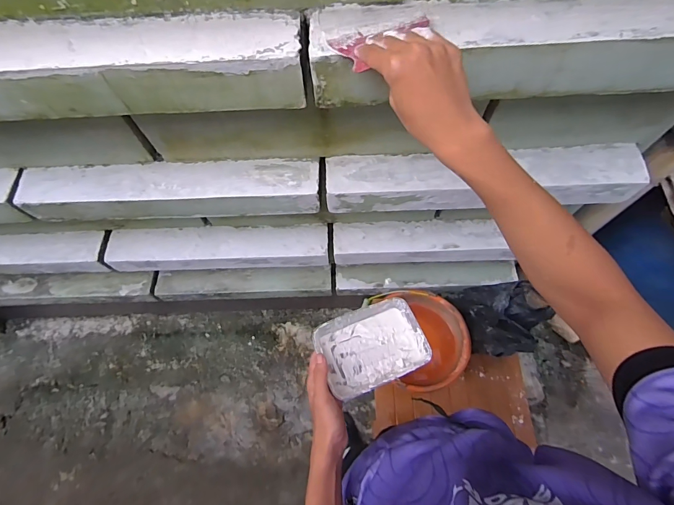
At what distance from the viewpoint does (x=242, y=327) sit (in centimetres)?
158.8

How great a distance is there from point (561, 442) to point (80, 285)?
1879 mm

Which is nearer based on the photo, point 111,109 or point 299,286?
point 111,109

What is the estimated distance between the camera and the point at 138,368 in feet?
4.978

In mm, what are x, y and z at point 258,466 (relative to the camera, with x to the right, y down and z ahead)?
(-307, 833, 1362)

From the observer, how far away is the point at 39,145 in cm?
66.8

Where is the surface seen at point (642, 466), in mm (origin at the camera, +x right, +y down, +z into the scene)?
(242, 170, 278)

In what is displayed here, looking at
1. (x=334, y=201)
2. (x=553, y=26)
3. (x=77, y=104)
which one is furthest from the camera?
(x=334, y=201)

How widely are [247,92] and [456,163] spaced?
0.281 metres

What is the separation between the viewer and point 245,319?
1.597 meters

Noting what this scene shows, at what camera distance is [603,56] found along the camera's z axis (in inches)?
16.41

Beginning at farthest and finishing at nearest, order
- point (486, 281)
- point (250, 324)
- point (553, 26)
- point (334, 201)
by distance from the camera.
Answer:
point (250, 324)
point (486, 281)
point (334, 201)
point (553, 26)

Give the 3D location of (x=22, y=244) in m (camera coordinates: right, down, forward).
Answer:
(-0.844, -0.022, 0.942)

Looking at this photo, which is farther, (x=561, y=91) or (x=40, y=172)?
(x=40, y=172)

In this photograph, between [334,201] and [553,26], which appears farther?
[334,201]

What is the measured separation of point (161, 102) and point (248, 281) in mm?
775

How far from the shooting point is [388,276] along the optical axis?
1.170 m

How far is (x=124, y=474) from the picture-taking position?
135.0 centimetres

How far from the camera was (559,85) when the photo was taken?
455 mm

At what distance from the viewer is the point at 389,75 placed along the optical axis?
33.2 cm

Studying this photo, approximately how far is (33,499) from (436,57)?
6.223ft

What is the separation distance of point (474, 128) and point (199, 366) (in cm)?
153.2

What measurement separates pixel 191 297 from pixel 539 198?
1.143 meters
